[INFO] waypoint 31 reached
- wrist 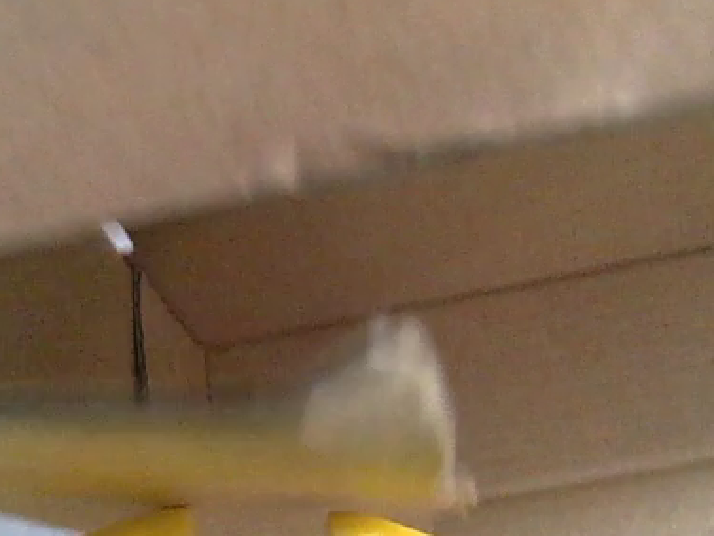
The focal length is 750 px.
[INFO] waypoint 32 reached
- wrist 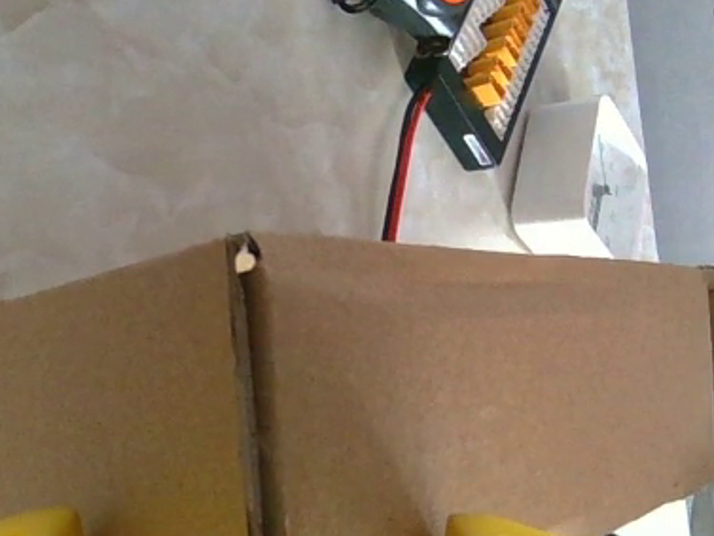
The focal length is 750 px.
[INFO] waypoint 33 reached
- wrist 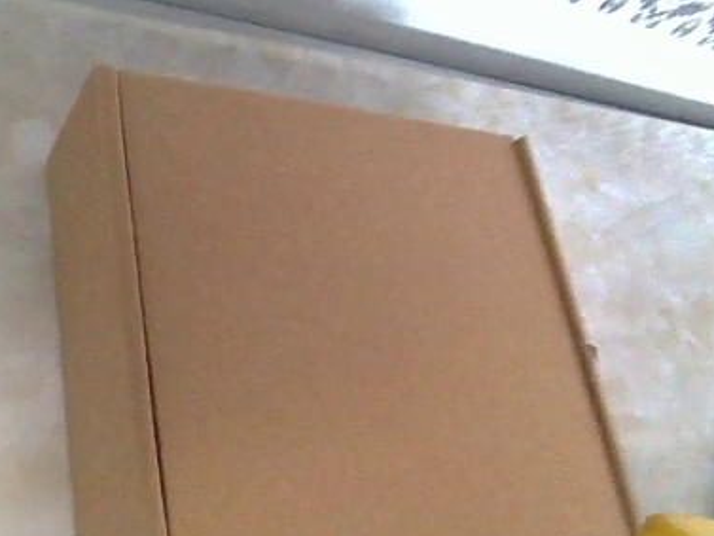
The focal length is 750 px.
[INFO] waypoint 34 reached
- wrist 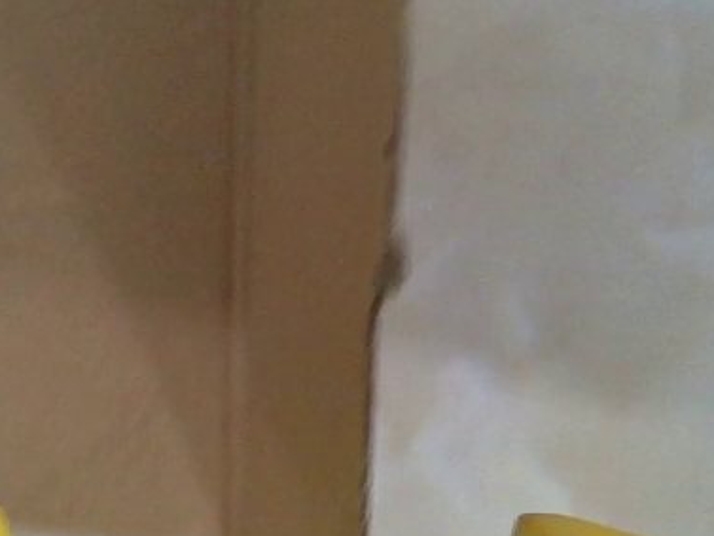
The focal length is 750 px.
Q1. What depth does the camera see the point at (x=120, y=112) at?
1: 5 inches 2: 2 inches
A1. 1: 5 inches

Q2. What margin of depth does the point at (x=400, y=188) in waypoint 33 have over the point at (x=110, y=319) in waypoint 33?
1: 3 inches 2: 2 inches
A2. 2: 2 inches

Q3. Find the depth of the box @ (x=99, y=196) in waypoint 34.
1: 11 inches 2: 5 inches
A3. 2: 5 inches

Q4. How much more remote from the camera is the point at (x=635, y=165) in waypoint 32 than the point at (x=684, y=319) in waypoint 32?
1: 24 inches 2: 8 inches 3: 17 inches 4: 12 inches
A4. 4: 12 inches

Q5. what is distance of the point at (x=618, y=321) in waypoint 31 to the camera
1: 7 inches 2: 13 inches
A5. 1: 7 inches

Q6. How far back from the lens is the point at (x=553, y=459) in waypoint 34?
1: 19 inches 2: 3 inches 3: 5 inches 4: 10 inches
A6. 3: 5 inches

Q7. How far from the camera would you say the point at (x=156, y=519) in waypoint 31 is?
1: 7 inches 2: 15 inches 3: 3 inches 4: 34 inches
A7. 3: 3 inches

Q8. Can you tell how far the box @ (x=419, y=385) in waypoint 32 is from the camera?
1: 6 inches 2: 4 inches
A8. 2: 4 inches

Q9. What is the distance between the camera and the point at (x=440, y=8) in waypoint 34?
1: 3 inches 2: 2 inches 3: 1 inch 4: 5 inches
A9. 4: 5 inches

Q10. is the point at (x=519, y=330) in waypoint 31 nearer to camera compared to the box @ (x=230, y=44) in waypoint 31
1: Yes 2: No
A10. 2: No

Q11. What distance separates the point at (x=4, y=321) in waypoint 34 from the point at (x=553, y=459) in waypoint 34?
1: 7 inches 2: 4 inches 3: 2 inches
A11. 2: 4 inches

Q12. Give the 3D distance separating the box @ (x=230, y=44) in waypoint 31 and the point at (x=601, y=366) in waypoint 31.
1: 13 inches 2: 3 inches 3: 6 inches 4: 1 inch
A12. 3: 6 inches

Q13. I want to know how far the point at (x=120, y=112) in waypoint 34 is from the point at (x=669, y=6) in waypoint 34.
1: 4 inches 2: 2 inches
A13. 1: 4 inches

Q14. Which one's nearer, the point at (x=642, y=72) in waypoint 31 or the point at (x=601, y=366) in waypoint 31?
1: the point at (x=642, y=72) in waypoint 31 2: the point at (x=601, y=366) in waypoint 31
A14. 1: the point at (x=642, y=72) in waypoint 31

